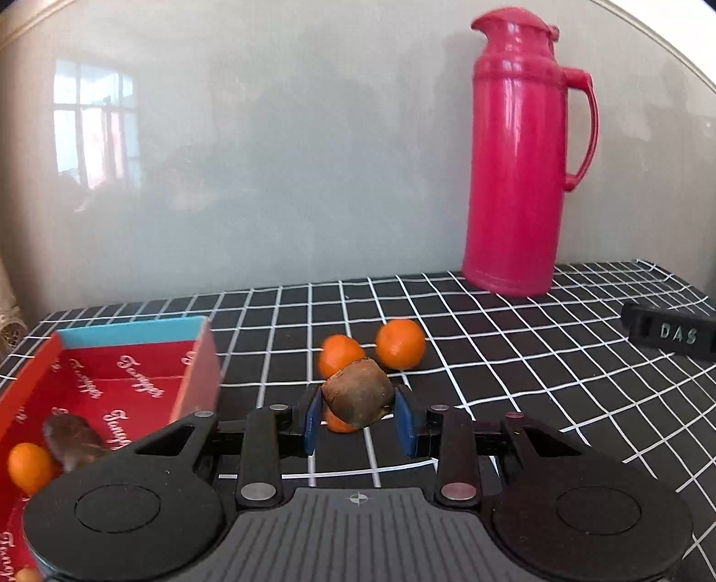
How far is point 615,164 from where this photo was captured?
0.477 metres

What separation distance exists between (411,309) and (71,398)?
37.5cm

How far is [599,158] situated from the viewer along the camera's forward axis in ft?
1.540

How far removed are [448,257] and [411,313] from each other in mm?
169

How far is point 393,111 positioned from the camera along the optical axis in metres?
0.412

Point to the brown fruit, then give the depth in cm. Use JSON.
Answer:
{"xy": [358, 399], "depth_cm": 13.2}

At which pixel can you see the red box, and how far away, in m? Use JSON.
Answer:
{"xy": [194, 360], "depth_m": 0.202}

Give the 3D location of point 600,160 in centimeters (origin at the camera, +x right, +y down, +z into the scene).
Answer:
(43.9, -24.6, 47.1)

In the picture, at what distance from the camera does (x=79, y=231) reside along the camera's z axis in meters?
0.396

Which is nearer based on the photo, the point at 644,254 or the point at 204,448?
the point at 204,448

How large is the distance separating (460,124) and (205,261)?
0.412 m

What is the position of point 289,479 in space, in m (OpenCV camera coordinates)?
(-0.043, 0.116, 0.184)

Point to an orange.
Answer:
(28, 466)

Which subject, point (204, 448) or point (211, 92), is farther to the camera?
point (211, 92)

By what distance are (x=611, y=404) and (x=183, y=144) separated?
56.3cm

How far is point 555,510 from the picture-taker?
4.6 cm

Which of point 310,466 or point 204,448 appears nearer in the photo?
point 204,448

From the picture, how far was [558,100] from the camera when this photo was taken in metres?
0.314

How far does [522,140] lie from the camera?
34.1cm

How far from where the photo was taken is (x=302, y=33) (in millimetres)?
351
